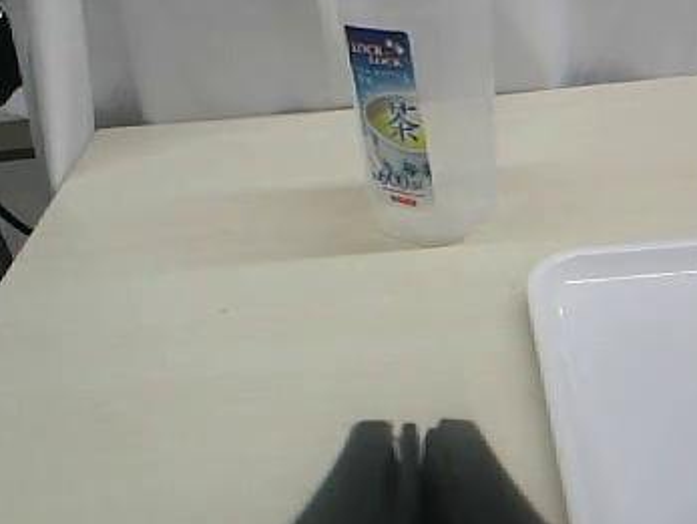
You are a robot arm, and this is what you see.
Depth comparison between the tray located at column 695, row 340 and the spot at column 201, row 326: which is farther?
spot at column 201, row 326
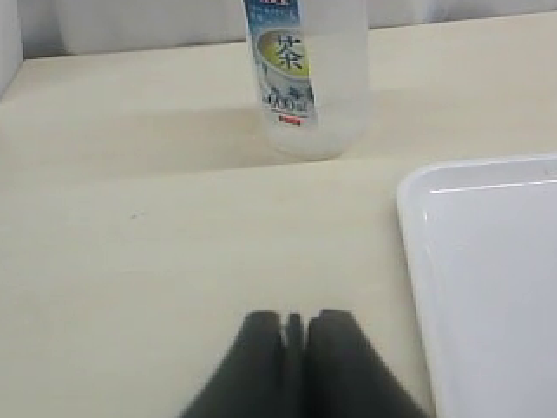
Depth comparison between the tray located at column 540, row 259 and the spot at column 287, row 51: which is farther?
spot at column 287, row 51
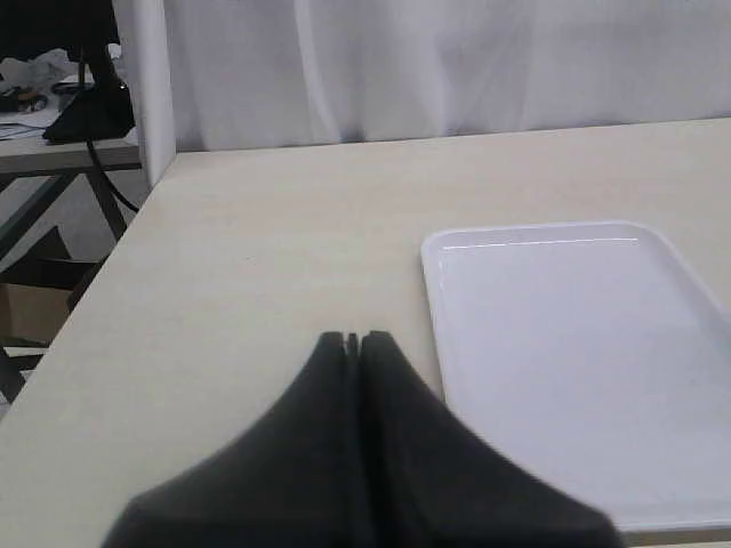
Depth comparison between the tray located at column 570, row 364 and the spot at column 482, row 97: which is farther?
spot at column 482, row 97
